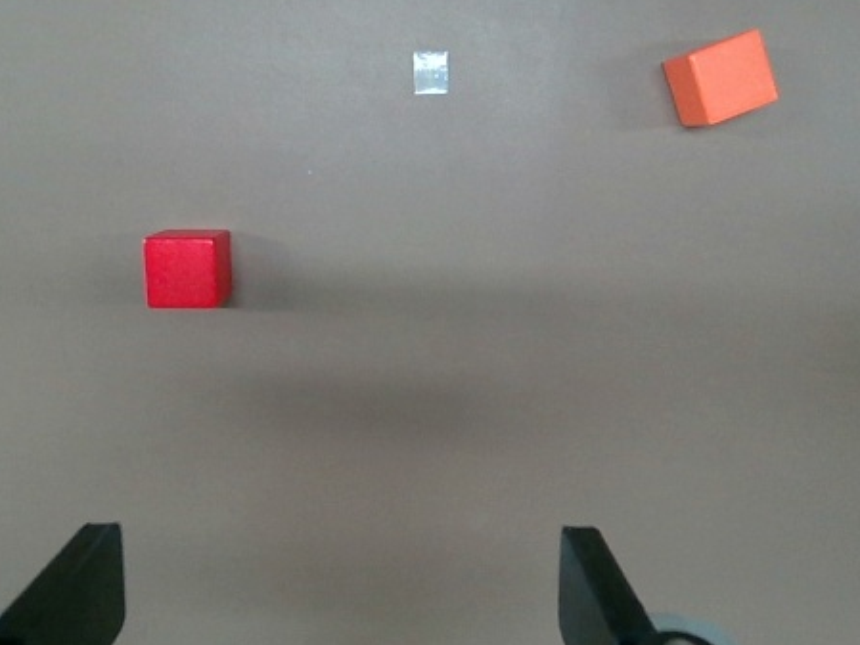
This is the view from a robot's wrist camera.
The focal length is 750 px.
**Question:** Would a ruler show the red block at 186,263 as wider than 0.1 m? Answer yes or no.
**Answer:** No.

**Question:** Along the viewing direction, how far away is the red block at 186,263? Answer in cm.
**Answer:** 50.6 cm.

